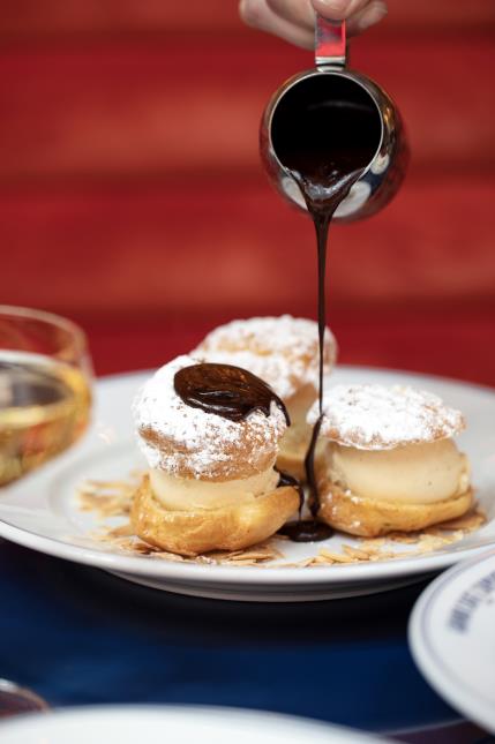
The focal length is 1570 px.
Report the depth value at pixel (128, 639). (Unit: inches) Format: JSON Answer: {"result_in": 20.8}
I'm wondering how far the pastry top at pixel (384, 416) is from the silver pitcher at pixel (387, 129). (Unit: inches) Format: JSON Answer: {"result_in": 4.5}
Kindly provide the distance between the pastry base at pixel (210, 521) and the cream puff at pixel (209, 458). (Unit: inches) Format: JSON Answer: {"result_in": 1.0}
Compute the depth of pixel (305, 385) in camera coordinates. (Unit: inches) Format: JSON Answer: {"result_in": 27.3}
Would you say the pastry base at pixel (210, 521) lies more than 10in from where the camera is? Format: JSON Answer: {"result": true}
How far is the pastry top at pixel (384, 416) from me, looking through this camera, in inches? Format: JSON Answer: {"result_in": 24.4}
